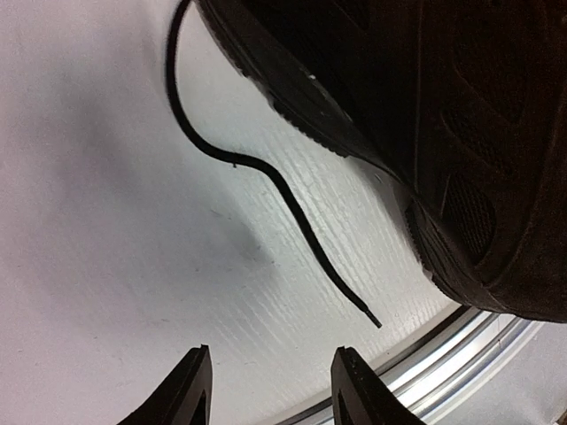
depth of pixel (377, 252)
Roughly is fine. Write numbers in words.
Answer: Fifteen centimetres.
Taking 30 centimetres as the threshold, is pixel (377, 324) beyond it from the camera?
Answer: Nope.
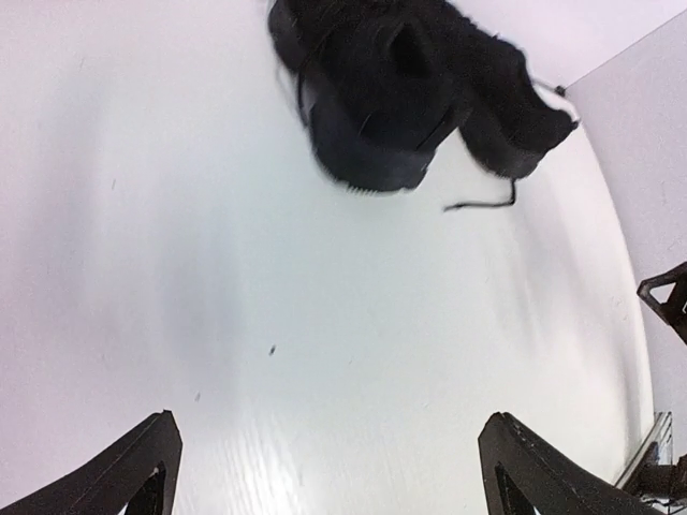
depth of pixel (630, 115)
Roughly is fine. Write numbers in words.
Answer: Fifty-five centimetres.
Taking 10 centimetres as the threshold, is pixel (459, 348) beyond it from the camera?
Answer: Yep.
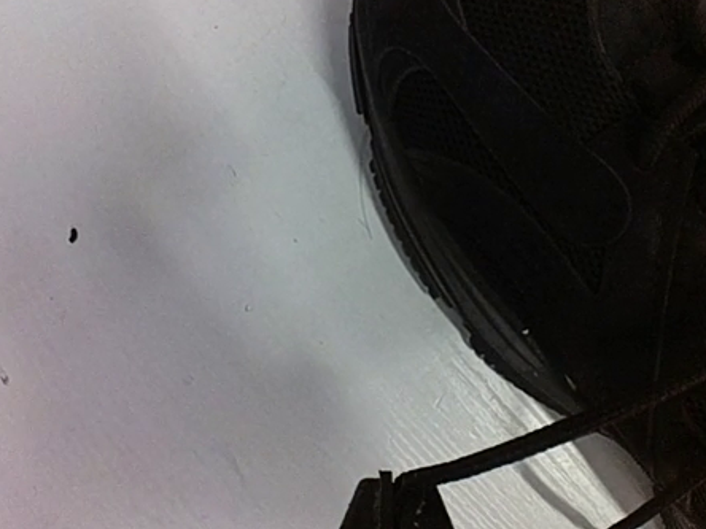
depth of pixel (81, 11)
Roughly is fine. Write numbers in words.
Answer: Seventeen centimetres.
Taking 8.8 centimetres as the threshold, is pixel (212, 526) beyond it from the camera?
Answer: Yep.
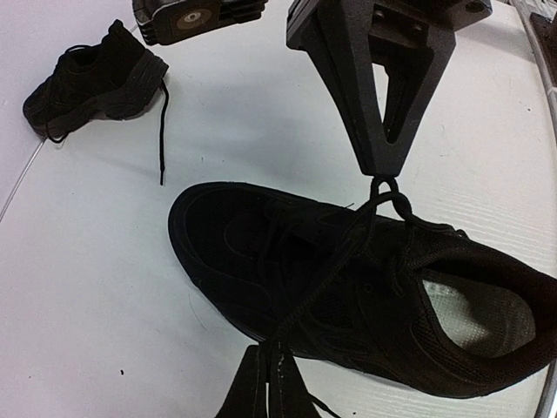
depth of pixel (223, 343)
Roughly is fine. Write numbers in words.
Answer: Twenty-two centimetres.
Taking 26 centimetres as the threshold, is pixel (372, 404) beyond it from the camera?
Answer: Nope.
